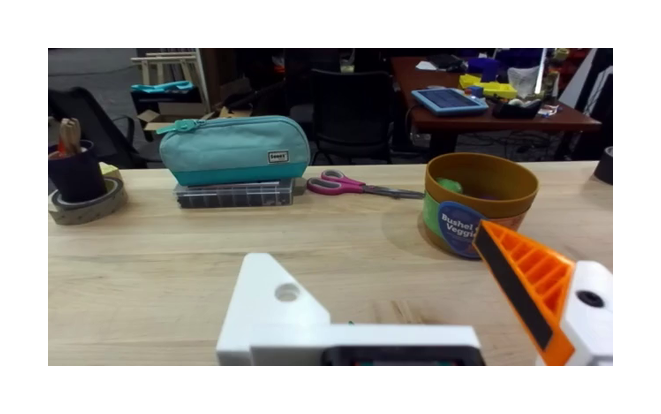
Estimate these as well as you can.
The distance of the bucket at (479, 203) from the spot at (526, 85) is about fifty-four inches.
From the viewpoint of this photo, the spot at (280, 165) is twenty-two inches away.
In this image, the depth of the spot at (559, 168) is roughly twenty-six inches.
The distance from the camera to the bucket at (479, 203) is fifteen inches.
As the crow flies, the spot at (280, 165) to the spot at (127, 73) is one hundred eighty-four inches.
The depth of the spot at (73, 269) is sixteen inches.
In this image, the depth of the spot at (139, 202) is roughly twenty-two inches.
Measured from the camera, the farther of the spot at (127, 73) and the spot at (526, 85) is the spot at (127, 73).
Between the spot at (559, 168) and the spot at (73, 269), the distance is thirty-three inches.
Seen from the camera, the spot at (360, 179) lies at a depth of twenty-four inches.
